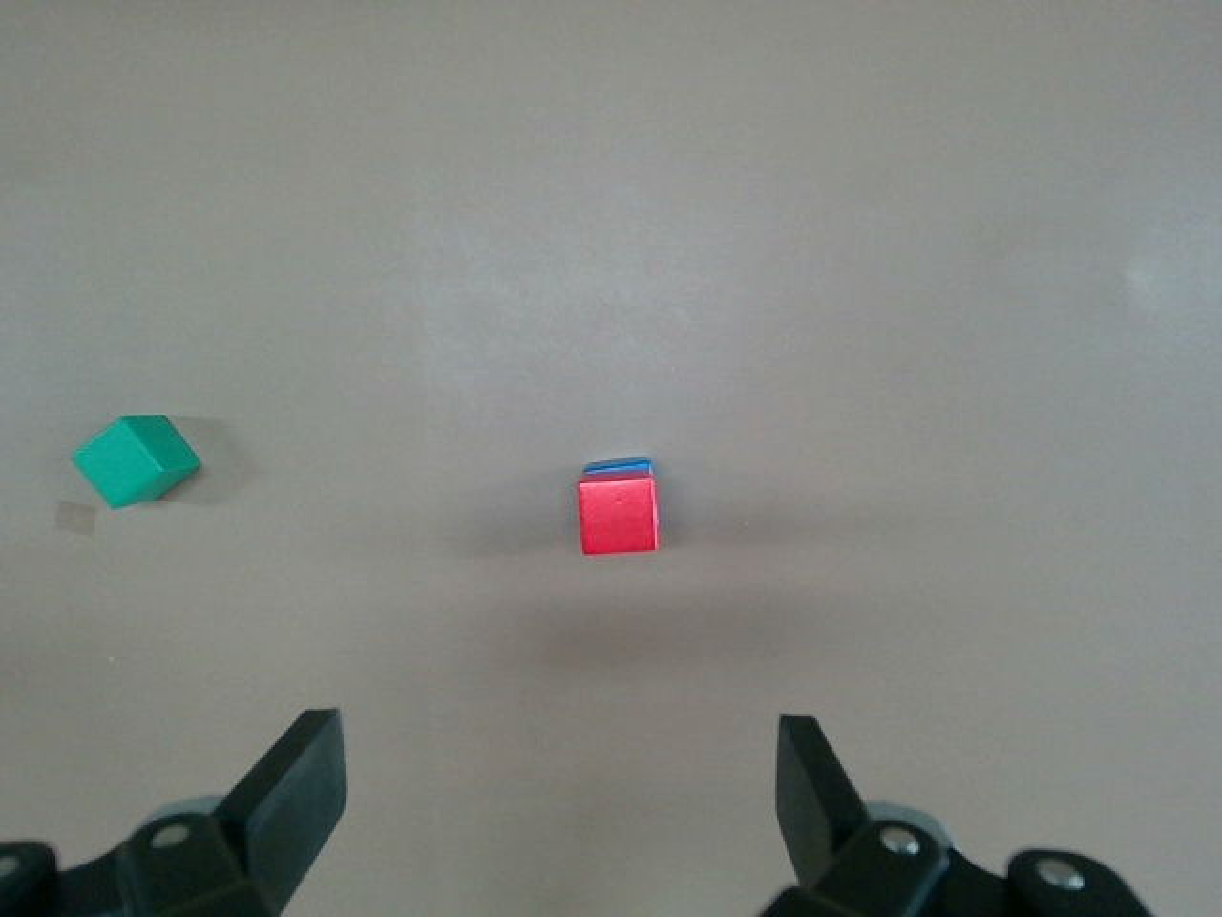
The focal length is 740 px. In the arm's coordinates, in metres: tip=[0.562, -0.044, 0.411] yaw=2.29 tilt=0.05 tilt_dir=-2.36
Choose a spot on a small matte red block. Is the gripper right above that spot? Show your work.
Small matte red block: at (617, 505)
Spot straight below the gripper: (596, 522)
Error right in the image ~ 0.013 m
Error up in the image ~ 0.011 m
Image right, in the arm's axes = (cos(yaw), sin(yaw)) = (cos(2.29), sin(2.29)) = (-0.659, 0.752)
Image up, in the arm's axes = (-sin(yaw), cos(yaw)) = (-0.752, -0.659)
Move = error right * image right + error up * image up = 0.013 * (-0.659, 0.752) + 0.011 * (-0.752, -0.659) = (-0.017, 0.003) m
New position = tip + move = (0.562, -0.044) + (-0.017, 0.003) = (0.545, -0.041) m
Length of the move = sqrt((-0.017)**2 + 0.003**2) = 0.017 m
Lined up (within 0.02 m)? 0.017 < 0.02, so yes
